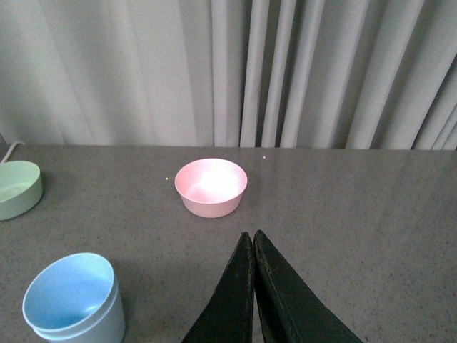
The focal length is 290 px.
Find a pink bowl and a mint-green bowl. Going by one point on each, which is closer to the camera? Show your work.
Pink bowl: pixel (210, 185), depth ≈ 53.1 cm
Mint-green bowl: pixel (19, 196), depth ≈ 45.2 cm
Compare the depths: 45.2 < 53.1
Closer to the camera: mint-green bowl
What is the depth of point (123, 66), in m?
0.558
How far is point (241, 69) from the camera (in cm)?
54.5
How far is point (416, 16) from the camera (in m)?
0.460
